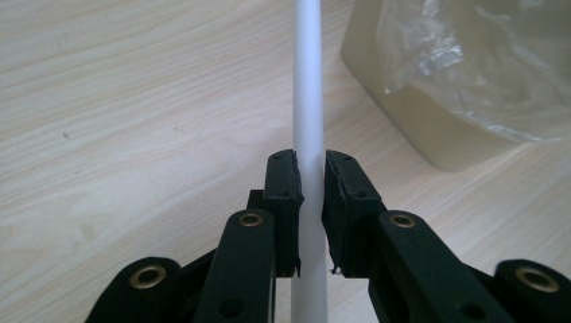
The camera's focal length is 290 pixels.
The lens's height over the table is 18.3 centimetres.
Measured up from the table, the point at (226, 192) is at 0.0 centimetres.
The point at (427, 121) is 3.1 centimetres above the table.
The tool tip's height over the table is 7.7 centimetres.
